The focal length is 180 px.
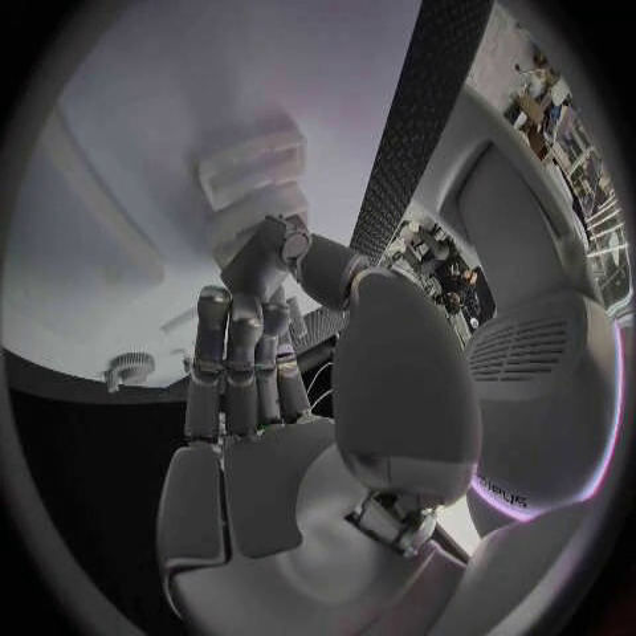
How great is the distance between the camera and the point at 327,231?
0.162 metres

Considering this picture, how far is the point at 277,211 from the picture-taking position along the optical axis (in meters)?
0.104

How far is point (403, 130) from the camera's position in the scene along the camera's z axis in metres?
0.101

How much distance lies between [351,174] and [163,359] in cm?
28.2

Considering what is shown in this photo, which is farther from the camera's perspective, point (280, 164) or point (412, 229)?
point (412, 229)

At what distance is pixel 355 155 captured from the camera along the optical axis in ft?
0.344

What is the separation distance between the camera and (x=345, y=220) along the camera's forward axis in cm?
16.1

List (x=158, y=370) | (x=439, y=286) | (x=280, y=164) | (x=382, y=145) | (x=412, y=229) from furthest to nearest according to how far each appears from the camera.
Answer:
(x=439, y=286)
(x=412, y=229)
(x=158, y=370)
(x=382, y=145)
(x=280, y=164)

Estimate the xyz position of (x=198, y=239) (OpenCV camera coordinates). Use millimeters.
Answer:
(-77, -42, 101)

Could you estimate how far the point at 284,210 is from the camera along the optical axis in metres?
0.103

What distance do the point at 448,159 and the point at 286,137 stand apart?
266 mm

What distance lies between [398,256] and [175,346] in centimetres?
234.9

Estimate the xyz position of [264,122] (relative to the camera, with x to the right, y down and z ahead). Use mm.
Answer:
(-24, -77, 67)

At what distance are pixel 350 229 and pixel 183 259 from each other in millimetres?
155

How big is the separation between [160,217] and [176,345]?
0.158 meters

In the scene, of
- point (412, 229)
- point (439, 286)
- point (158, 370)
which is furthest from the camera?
point (439, 286)

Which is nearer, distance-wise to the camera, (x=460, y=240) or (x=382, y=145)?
(x=382, y=145)

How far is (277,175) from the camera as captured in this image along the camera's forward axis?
0.089 meters

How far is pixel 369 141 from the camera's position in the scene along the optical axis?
9.8cm

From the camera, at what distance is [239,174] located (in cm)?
8.0

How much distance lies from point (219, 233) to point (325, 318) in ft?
1.080

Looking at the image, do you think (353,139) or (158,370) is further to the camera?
(158,370)

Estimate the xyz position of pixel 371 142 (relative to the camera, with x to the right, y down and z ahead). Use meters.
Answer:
(0.041, -0.099, 0.099)
